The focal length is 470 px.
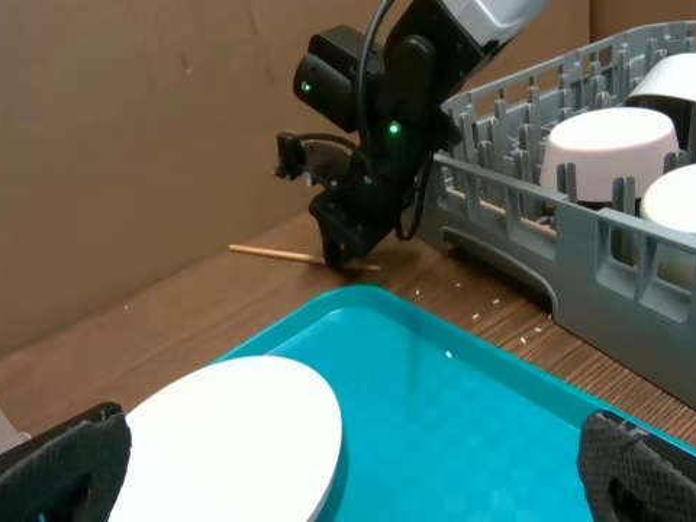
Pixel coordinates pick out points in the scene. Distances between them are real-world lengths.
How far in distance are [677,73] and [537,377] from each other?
11.83 inches

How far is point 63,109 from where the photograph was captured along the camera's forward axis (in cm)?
49.9

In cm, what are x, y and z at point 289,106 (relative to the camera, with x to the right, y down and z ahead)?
(-7.8, -20.5, 62.7)

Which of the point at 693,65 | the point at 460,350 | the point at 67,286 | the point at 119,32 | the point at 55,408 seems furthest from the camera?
the point at 67,286

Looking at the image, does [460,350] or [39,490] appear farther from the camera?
[460,350]

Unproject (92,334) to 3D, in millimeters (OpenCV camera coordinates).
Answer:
(-291, 83, 538)

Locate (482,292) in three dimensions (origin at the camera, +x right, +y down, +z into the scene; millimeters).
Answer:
(118, 27, 412)

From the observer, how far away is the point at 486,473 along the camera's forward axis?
266mm

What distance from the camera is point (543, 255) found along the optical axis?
1.097ft

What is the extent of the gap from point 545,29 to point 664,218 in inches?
27.95

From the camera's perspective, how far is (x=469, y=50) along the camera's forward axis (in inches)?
12.16

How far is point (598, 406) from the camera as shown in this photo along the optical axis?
0.881 feet

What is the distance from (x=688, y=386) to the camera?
26.8 centimetres

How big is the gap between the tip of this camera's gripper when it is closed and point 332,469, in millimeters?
202

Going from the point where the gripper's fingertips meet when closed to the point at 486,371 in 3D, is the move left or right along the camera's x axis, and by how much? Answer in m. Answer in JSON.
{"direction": "right", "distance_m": 0.097}

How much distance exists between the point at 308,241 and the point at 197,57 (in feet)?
0.823

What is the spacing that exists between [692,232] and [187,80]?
1.707ft

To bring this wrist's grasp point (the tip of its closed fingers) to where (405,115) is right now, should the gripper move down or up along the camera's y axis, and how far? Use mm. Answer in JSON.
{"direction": "up", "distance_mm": 144}

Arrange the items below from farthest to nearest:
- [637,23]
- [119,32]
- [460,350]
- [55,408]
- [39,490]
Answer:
[637,23], [119,32], [55,408], [460,350], [39,490]

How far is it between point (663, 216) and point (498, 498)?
0.183 metres

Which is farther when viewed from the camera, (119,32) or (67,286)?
(67,286)

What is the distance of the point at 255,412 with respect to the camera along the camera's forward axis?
343 millimetres

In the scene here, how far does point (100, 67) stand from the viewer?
506 millimetres

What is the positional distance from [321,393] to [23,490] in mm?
273

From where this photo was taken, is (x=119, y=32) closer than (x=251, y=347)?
No

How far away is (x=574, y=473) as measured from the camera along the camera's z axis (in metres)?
0.252

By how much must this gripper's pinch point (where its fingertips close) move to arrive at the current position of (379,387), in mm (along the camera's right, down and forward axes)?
(22, 59, 249)
